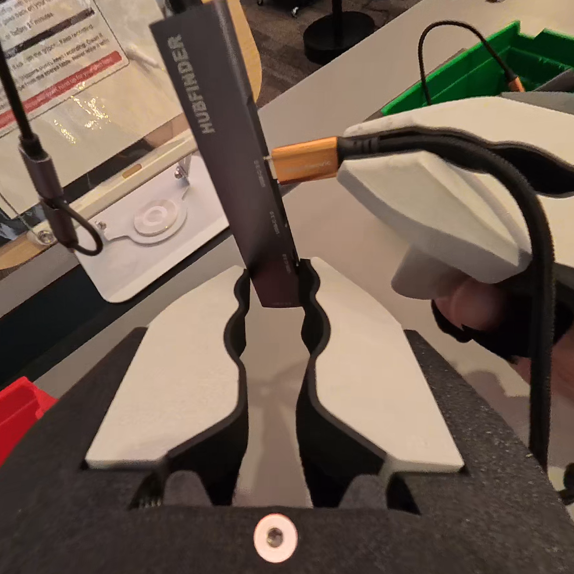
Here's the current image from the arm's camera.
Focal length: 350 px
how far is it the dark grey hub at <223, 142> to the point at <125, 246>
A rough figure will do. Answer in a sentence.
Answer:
I'd say 0.41 meters.
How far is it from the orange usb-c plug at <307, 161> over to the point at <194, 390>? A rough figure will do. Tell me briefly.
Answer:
Straight line: 0.07 meters.
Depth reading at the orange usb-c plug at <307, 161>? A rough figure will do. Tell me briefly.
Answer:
0.11 meters from the camera.
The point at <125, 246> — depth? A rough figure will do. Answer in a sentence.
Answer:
It's 0.47 meters away.
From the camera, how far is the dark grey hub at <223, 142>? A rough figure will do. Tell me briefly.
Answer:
Somewhere near 0.10 meters.
